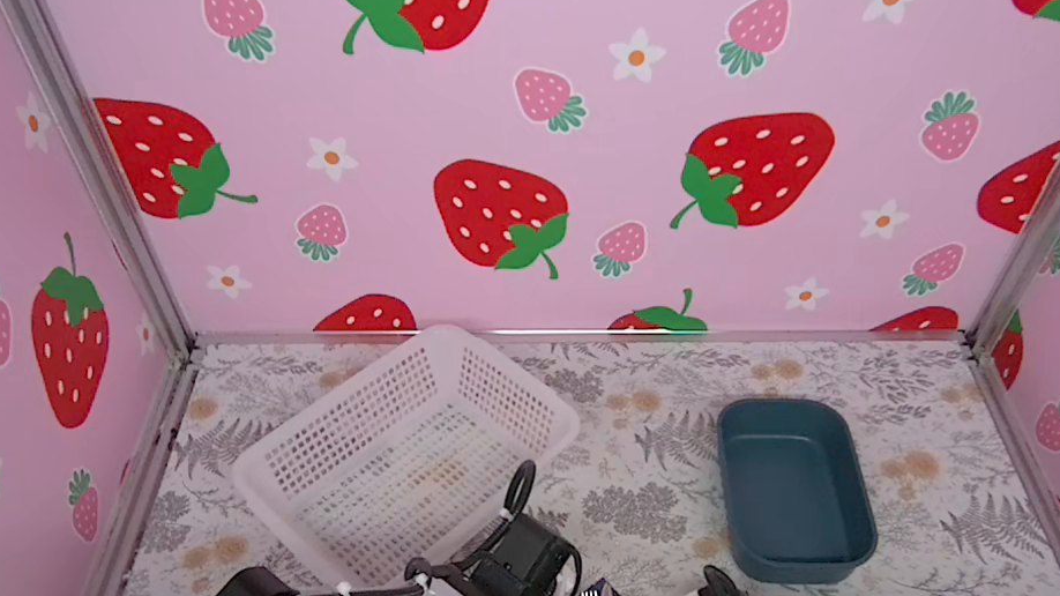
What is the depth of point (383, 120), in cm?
102.4
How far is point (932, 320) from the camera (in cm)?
126.8
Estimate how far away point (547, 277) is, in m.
1.201
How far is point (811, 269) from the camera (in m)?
1.203
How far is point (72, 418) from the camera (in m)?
0.995
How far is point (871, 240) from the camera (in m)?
1.155
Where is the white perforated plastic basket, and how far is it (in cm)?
(394, 472), 107.9 cm
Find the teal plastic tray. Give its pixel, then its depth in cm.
(791, 475), 108.4 cm
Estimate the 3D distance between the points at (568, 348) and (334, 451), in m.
0.378
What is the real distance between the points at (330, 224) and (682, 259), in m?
0.485
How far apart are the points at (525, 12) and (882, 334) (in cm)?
72.1
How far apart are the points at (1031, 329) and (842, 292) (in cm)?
26.6
